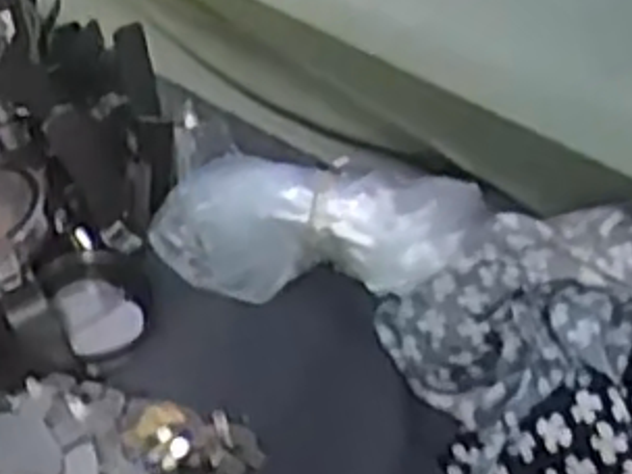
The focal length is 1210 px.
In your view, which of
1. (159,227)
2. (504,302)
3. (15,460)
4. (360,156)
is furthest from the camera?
(360,156)

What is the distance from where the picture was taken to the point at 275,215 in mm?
704

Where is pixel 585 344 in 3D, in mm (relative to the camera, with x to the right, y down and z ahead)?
(127, 51, 574)

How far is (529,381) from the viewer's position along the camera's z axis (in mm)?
588

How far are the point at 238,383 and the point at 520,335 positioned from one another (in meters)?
0.157

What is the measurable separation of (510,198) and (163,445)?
300 millimetres

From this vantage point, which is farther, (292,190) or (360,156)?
(360,156)

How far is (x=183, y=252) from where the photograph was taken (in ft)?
2.361

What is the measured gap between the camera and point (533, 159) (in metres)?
0.664

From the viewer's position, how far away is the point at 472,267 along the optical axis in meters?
0.664

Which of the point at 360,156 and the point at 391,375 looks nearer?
the point at 391,375

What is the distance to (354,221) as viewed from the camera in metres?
0.698

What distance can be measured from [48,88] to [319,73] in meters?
0.300

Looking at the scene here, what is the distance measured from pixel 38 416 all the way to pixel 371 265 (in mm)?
208

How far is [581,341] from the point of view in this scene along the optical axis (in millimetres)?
576

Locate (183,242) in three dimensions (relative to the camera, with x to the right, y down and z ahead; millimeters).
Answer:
(-79, 3, 720)

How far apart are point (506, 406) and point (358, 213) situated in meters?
0.150

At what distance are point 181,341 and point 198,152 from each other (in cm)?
12.3

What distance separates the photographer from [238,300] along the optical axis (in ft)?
2.313

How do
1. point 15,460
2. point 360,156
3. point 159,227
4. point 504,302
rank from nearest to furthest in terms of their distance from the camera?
point 15,460
point 504,302
point 159,227
point 360,156

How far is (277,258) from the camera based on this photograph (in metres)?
0.697

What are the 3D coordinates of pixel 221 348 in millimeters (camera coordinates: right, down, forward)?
(-54, 63, 686)

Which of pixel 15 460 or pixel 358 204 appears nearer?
pixel 15 460
